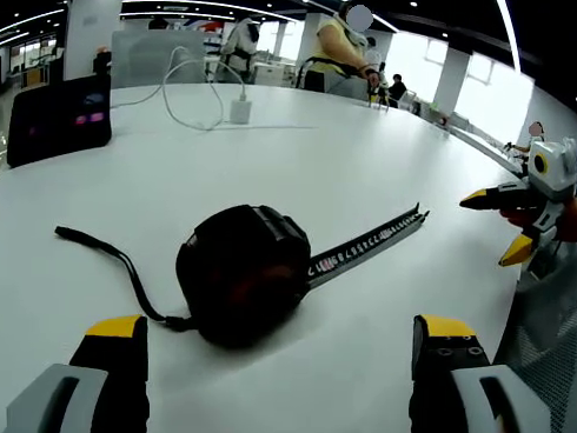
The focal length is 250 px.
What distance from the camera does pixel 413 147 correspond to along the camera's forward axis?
75.9cm

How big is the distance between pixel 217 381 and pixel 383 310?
15.7 centimetres

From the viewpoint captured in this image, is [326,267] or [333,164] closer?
[326,267]

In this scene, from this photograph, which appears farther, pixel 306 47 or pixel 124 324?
pixel 306 47

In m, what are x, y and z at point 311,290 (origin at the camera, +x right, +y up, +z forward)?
(0.020, -0.066, 0.217)

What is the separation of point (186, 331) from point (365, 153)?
533 mm

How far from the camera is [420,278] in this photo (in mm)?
252

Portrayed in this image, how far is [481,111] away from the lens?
3645 mm

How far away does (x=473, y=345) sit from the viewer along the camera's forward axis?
0.072 meters

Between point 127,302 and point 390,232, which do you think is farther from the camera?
point 390,232

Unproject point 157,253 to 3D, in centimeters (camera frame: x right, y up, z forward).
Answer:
(-12.3, -3.6, 21.0)

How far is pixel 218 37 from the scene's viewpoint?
4.795 meters

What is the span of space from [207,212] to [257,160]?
6.45 inches

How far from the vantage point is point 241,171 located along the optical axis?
364 mm

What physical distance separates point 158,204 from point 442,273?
355 mm

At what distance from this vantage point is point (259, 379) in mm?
145

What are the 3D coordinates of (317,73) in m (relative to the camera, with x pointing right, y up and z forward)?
(0.185, 0.910, 1.396)

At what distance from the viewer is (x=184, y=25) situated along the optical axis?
15.026 ft

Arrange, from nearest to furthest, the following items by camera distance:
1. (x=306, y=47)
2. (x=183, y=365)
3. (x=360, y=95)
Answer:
1. (x=183, y=365)
2. (x=360, y=95)
3. (x=306, y=47)

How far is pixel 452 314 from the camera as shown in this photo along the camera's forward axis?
0.697ft

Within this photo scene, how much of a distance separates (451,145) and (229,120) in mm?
1188

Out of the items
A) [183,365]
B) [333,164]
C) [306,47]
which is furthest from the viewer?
[306,47]

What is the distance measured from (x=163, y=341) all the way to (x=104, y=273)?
8.7cm
